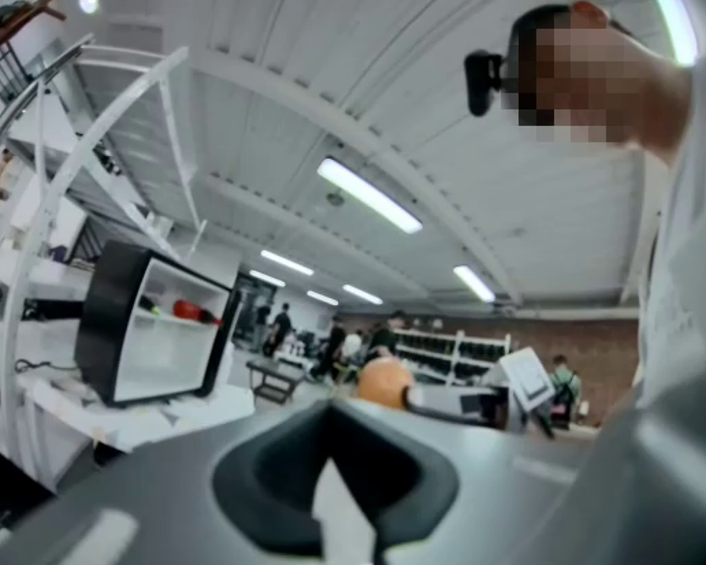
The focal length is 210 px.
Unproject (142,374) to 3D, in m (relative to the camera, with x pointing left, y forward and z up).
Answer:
(0.773, 0.489, -0.333)

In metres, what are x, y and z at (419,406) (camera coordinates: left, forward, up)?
(-0.065, 0.171, -0.115)

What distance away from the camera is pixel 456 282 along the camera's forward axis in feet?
13.345

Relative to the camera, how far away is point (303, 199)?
9.237 feet

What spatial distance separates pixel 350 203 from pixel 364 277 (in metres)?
2.459

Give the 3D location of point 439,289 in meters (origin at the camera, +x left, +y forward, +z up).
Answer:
(-2.015, 4.667, -0.141)

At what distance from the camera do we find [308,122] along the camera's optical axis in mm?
1634

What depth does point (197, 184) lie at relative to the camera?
105.15 inches

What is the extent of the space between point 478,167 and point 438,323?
3668 millimetres

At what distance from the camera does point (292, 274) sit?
4.972 meters

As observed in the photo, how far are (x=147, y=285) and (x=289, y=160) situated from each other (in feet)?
7.051

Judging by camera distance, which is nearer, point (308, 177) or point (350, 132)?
point (350, 132)

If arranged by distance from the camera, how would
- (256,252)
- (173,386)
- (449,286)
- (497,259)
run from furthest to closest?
(256,252), (449,286), (497,259), (173,386)

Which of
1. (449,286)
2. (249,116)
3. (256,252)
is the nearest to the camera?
(249,116)

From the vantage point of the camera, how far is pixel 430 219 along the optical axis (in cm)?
256.8

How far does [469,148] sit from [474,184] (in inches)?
16.81

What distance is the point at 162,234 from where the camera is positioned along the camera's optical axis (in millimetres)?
1764

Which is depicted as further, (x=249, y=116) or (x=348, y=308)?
(x=348, y=308)

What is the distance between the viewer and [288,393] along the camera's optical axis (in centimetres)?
197.9

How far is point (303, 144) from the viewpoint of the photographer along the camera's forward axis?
1.894 metres

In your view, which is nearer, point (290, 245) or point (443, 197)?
point (443, 197)

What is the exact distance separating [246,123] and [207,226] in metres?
3.357

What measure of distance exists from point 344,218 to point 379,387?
305.9cm
